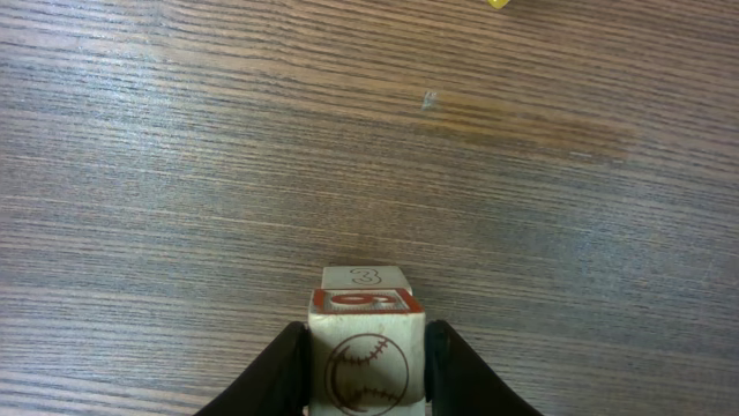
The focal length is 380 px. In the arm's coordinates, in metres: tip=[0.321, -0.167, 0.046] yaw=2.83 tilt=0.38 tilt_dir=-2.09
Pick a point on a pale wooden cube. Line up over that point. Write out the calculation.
Pale wooden cube: at (365, 322)
Where the gripper would land: (366, 341)
Error right in the picture ≈ -0.001 m
Error up in the picture ≈ 0.006 m
Picture right, in the arm's axes = (cos(yaw), sin(yaw)) = (cos(2.83), sin(2.83)) = (-0.952, 0.307)
Picture up, in the arm's axes = (-sin(yaw), cos(yaw)) = (-0.307, -0.952)
Move = error right * picture right + error up * picture up = -0.001 * (-0.952, 0.307) + 0.006 * (-0.307, -0.952) = (-0.001, -0.006) m
New position = tip + move = (0.321, -0.167) + (-0.001, -0.006) = (0.320, -0.173) m
Length of the move = sqrt((-0.001)^2 + (-0.006)^2) = 0.006 m
Lined up before the move (within 0.02 m)? 0.006 < 0.02, so yes
